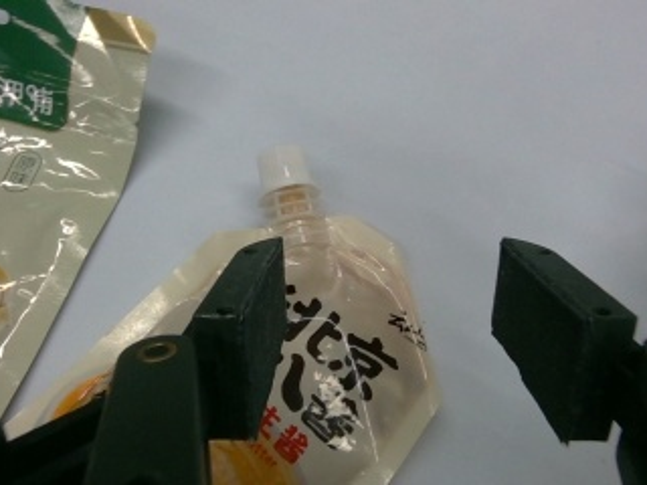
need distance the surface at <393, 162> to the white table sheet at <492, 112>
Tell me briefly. approx 6.0 cm
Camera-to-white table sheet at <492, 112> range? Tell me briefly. Its depth is about 20.3 cm.
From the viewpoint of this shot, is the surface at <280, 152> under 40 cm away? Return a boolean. True
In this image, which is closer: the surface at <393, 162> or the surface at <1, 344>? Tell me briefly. The surface at <1, 344> is closer.
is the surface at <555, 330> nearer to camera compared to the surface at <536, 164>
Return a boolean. True
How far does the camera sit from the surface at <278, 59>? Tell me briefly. Around 21.3 cm.
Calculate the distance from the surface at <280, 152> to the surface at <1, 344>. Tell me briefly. I'd say 11.1 cm.
